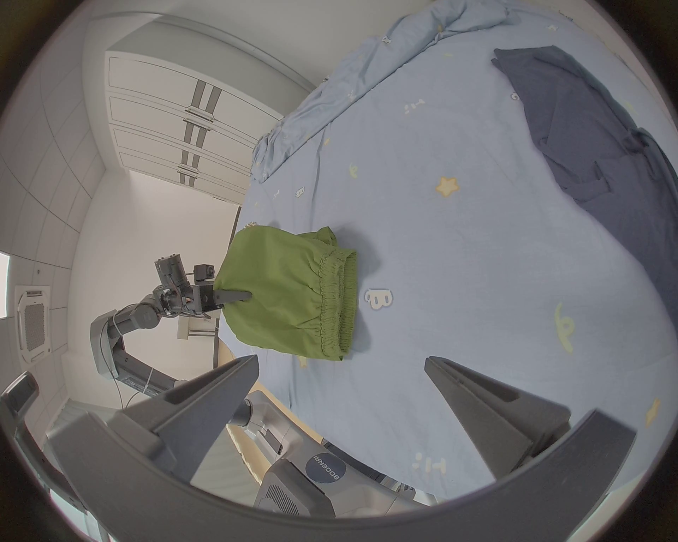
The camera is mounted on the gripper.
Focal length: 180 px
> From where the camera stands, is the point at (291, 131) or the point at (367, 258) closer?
Going with the point at (367, 258).
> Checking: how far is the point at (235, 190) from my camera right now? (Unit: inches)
I'd estimate 75.1 inches.
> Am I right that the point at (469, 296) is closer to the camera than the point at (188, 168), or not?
Yes
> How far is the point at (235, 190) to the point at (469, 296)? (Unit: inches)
Roughly 95.9 inches in a straight line.
